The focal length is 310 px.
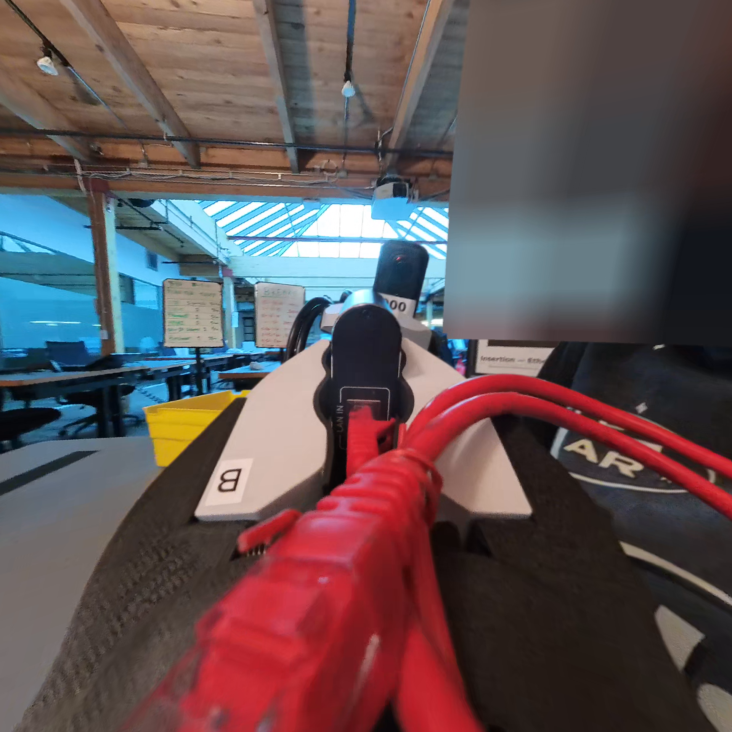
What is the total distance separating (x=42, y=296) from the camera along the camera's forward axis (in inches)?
175.25

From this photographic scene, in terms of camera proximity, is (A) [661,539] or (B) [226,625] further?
(A) [661,539]

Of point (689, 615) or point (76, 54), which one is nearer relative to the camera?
point (689, 615)

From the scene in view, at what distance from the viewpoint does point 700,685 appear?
0.146 meters

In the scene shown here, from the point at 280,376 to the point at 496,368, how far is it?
700mm

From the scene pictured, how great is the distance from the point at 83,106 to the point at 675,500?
520.3cm

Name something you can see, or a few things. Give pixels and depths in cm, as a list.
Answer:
- exposed timber-joist ceiling [206,79]: 293.2 cm

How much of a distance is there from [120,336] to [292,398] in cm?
518.4

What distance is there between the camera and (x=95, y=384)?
229.5 cm

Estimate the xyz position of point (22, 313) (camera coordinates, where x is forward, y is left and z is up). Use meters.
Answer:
(4.197, 4.697, 0.716)

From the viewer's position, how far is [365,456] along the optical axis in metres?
0.079

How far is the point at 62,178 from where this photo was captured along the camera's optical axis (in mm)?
3793

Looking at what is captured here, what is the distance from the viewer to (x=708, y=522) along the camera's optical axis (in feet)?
0.515

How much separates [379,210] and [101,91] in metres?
3.010

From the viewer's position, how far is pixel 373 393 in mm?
101

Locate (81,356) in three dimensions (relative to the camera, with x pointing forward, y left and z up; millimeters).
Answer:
(3375, 3128, 103)

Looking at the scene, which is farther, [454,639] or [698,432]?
[698,432]

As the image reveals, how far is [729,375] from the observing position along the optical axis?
0.186 metres
